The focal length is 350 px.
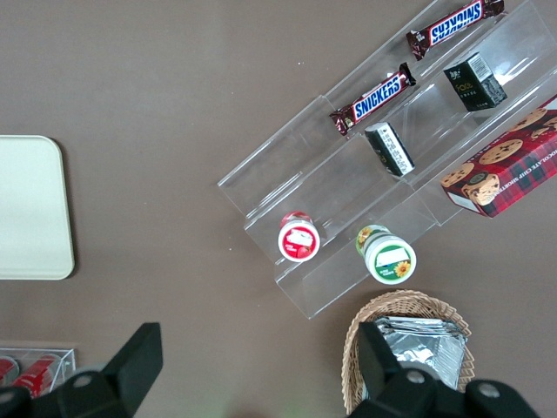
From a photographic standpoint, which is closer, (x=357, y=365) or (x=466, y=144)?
(x=466, y=144)

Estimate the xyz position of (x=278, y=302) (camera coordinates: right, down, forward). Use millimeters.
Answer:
(-9, 175, 629)

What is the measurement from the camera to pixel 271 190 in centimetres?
58.7

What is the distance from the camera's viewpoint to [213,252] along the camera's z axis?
23.97 inches

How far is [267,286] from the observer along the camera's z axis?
2.044 ft

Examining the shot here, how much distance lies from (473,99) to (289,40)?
28.0cm

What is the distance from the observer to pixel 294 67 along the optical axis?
549mm

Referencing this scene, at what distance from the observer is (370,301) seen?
612mm

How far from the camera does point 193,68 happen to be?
547 mm

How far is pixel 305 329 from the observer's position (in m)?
0.64

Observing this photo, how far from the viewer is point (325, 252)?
581 mm

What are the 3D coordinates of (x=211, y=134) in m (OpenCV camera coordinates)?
(-0.118, -0.118, 0.568)

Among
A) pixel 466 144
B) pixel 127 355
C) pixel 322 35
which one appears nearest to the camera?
pixel 127 355

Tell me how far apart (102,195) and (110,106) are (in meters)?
0.15

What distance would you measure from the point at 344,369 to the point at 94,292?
0.46 m

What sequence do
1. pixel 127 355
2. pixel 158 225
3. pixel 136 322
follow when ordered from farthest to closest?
1. pixel 136 322
2. pixel 158 225
3. pixel 127 355

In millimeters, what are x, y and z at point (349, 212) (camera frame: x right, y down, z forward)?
(112, 11, 589)

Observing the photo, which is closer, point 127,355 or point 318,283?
point 127,355

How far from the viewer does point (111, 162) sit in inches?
22.66

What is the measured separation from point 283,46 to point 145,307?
1.671 ft

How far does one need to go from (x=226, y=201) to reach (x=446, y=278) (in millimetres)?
412

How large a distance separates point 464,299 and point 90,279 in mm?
673

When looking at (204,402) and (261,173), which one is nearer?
(261,173)
